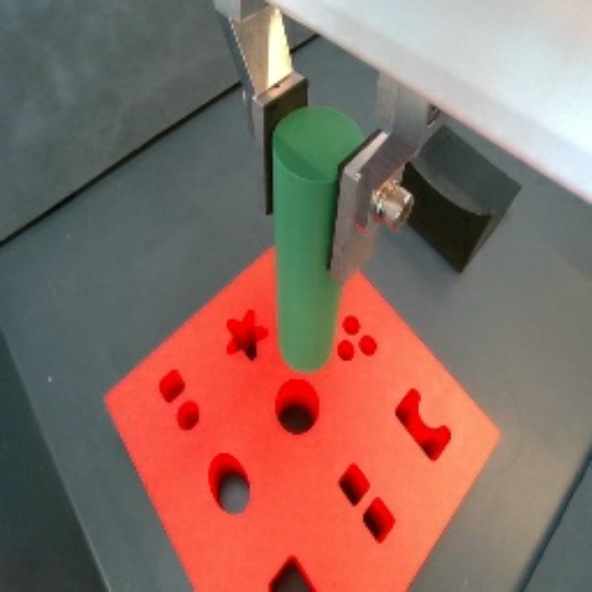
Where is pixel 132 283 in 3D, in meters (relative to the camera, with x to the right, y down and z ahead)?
(-0.171, -0.013, 0.396)

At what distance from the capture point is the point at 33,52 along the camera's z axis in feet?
1.335

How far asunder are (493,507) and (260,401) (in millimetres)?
214

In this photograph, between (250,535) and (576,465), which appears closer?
(250,535)

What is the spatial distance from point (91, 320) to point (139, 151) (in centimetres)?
19.3

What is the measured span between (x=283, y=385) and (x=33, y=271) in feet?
1.008

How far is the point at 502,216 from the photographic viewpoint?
0.442 meters

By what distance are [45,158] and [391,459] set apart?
449mm

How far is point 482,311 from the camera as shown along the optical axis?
0.389m

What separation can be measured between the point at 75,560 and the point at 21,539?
4.3 centimetres

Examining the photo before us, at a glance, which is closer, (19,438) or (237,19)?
(237,19)

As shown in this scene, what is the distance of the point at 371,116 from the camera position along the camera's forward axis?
20.26 inches

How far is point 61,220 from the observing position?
0.430 m

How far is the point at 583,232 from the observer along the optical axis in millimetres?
436

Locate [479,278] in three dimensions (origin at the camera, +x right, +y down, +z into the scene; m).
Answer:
(0.215, -0.017, 0.406)

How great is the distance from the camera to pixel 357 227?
0.392 ft

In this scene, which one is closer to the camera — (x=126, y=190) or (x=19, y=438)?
(x=19, y=438)

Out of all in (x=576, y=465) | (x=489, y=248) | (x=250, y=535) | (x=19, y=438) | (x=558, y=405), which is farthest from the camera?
(x=489, y=248)

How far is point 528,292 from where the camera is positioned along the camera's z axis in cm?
40.0

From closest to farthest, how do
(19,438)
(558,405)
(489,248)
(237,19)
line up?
(237,19)
(19,438)
(558,405)
(489,248)

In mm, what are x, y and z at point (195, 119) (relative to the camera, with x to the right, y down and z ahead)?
(-131, -189, 506)

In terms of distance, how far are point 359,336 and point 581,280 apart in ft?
0.943

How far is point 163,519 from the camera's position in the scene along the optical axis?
0.258 m
